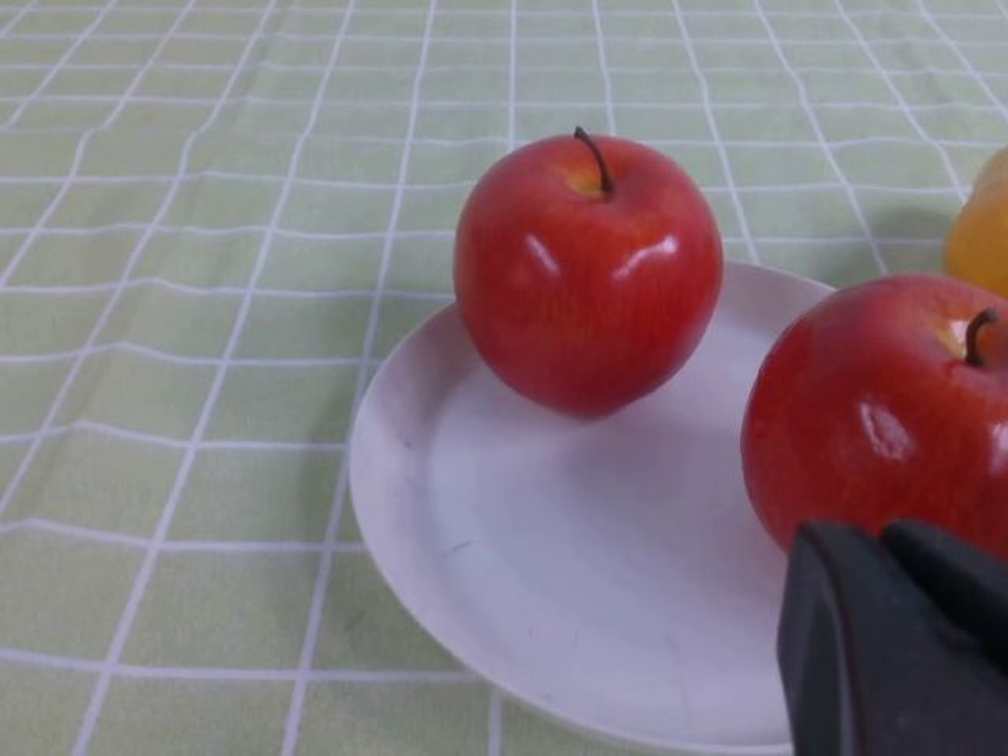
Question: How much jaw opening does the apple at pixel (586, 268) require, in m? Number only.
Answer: 0.078

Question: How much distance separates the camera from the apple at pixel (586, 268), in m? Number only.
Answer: 0.254

